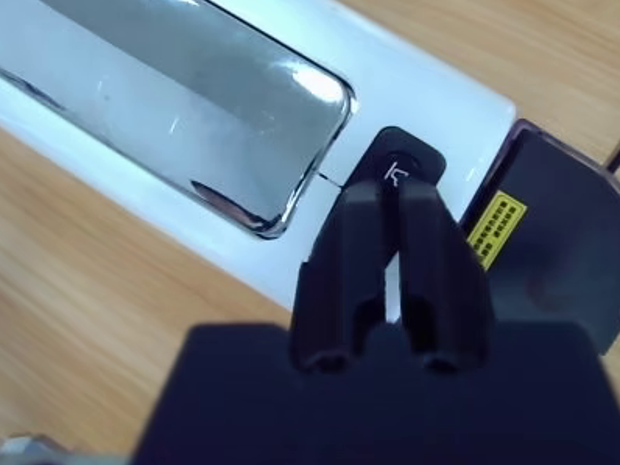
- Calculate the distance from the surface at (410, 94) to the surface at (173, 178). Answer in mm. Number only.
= 71
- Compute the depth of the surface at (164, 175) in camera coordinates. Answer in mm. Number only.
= 142
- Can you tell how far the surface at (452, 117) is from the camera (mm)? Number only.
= 122
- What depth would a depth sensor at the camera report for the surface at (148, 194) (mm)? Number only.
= 150
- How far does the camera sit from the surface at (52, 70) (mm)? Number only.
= 143
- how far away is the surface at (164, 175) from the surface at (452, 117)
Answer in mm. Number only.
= 84
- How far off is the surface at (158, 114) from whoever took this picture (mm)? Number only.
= 134
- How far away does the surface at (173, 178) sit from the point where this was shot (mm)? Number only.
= 140
